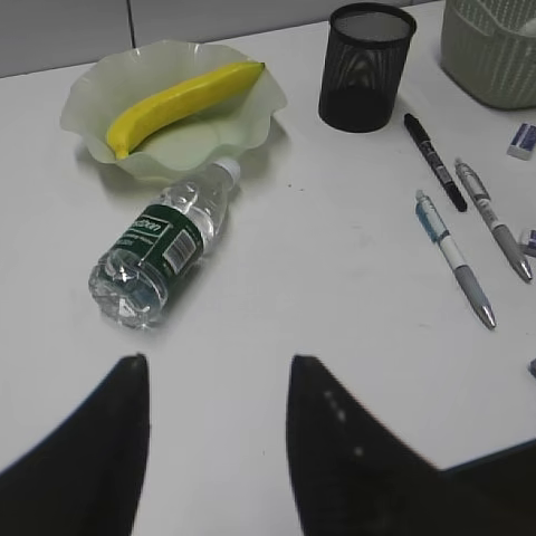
**In a frame centered on the eraser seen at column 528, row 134 with image x pointing right, is the x coordinate of the bottle seen at column 133, row 278 negative or positive?**
Negative

**Would the claim 'the eraser sits to the left of the bottle seen at column 133, row 278 from the camera's view' be accurate?**
No

